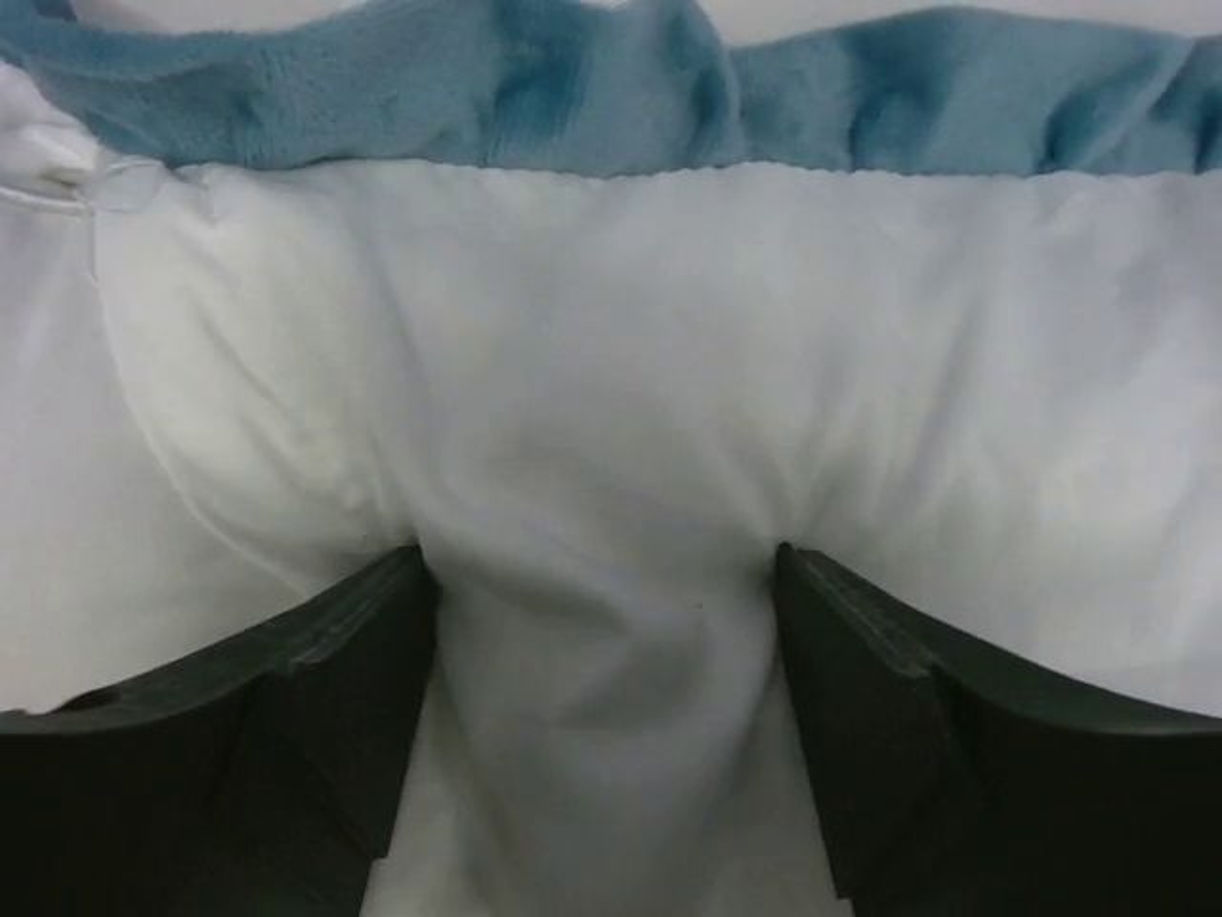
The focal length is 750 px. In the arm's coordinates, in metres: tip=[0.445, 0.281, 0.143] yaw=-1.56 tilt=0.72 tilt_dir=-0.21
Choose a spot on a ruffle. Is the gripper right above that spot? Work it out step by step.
Ruffle: at (571, 98)
Where the gripper would land: (592, 550)
Offset right in the image ≈ -0.002 m
Offset up in the image ≈ 0.089 m
Image right, in the arm's axes = (cos(yaw), sin(yaw)) = (cos(-1.56), sin(-1.56)) = (0.011, -1.000)
Image up, in the arm's axes = (-sin(yaw), cos(yaw)) = (1.000, 0.011)
Move = offset right × image right + offset up × image up = -0.002 × (0.011, -1.000) + 0.089 × (1.000, 0.011) = (0.089, 0.003) m
Target = tip + move = (0.445, 0.281) + (0.089, 0.003) = (0.534, 0.284) m
Length of the move = √(0.089² + 0.003²) = 0.089 m
Lined up (within 0.02 m)? 0.089 ≥ 0.02, so no
